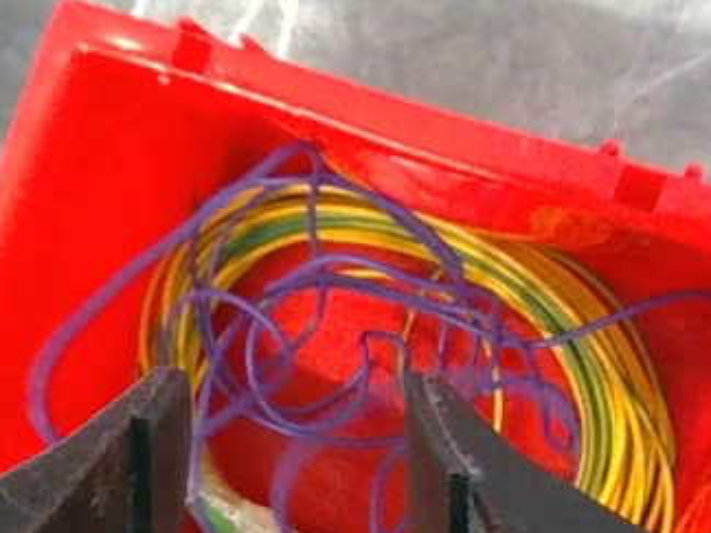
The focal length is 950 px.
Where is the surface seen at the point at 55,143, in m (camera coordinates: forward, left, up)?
(0.197, 0.063, 0.026)

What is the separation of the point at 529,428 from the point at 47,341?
0.384 feet

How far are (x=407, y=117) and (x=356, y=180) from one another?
0.062 m

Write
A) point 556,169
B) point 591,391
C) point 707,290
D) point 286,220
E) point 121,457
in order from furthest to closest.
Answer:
1. point 286,220
2. point 591,391
3. point 707,290
4. point 556,169
5. point 121,457

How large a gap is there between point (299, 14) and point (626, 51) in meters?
0.089

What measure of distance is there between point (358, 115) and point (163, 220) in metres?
0.085

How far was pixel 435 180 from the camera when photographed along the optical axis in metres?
0.207

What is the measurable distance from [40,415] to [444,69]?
5.28 inches

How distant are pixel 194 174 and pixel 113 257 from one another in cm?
3.3

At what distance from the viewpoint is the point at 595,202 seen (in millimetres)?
167

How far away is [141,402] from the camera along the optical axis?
0.129 meters

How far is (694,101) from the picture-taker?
234mm

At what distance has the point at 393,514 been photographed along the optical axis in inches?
9.47

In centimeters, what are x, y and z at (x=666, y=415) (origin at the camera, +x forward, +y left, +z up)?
(22.0, -7.1, -3.4)

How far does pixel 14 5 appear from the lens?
0.963 feet

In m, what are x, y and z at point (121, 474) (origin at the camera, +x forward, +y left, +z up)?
(0.107, 0.026, -0.024)

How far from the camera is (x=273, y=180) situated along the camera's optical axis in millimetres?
244

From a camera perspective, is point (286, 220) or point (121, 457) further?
point (286, 220)

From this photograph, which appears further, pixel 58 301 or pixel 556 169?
pixel 58 301

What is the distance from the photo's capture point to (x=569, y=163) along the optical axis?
0.166 meters

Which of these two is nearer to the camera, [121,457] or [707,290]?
[121,457]

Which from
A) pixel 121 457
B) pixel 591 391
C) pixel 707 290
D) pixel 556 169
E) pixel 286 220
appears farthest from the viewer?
pixel 286 220

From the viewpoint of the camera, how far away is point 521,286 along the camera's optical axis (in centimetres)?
22.9
